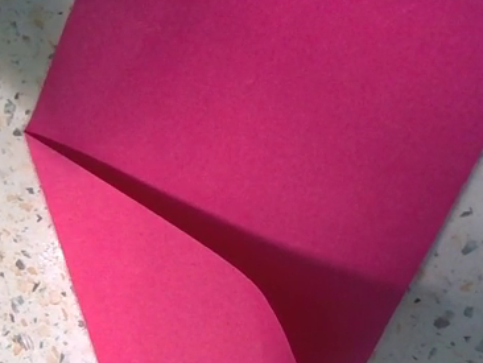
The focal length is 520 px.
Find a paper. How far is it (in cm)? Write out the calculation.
Location: (271, 107)
Edges: (63, 36), (434, 235)
Apparent span = sqrt((434 - 63)^2 + (235 - 36)^2) = 421 px
Real span: about 9.6 cm
Depth = focal length * real span / apparent span = 520 * 9.6 / 421 = 11.9 cm
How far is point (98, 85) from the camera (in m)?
0.119
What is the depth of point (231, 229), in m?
0.116
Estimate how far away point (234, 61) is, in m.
0.112
